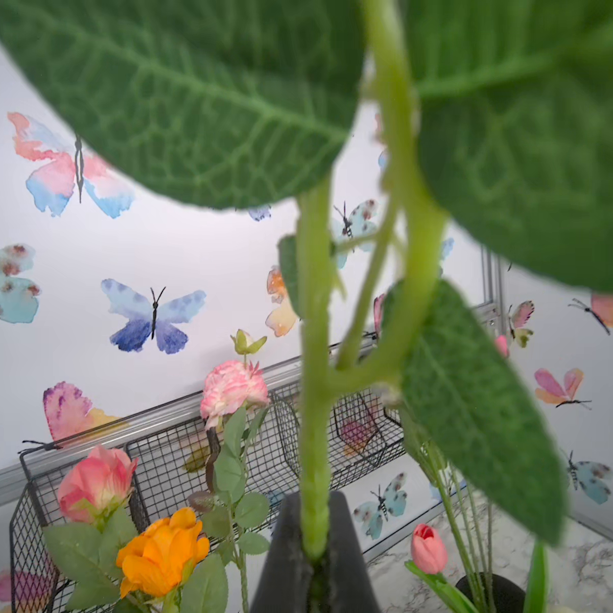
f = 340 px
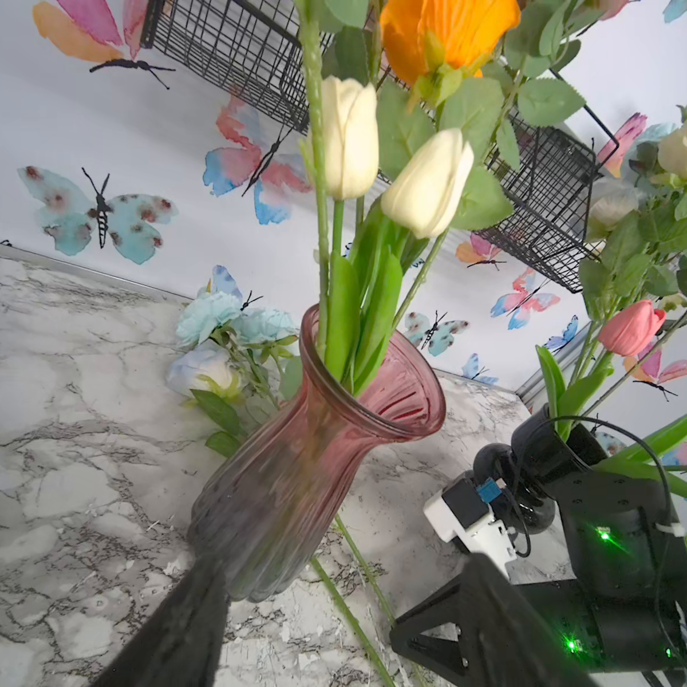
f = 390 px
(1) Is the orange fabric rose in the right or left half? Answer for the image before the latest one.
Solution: left
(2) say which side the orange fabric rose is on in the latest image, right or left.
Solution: right
